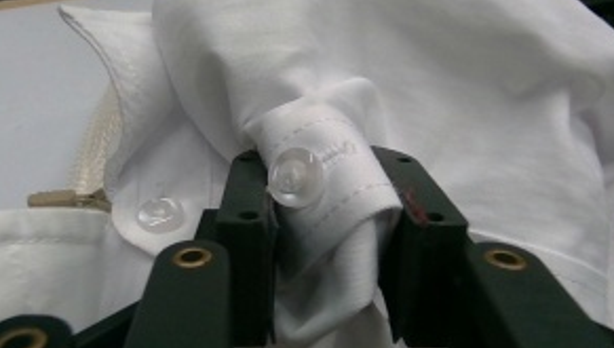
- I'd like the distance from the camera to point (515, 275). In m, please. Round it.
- 0.07 meters
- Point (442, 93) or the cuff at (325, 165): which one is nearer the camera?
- The cuff at (325, 165)
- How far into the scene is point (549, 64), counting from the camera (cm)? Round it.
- 11 centimeters
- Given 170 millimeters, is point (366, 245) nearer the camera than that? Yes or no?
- Yes
